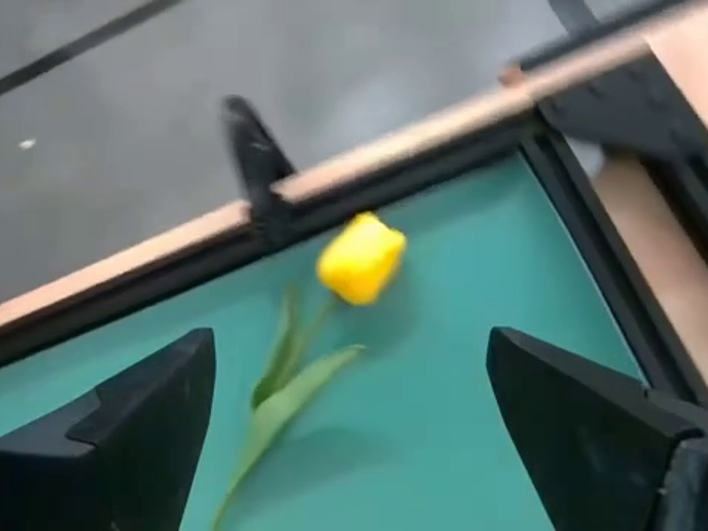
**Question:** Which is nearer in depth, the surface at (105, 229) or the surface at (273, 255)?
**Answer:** surface at (273, 255)

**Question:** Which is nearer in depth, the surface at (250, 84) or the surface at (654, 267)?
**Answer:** surface at (654, 267)

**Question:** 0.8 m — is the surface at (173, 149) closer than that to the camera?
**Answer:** Nope.

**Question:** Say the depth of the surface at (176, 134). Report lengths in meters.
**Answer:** 1.37

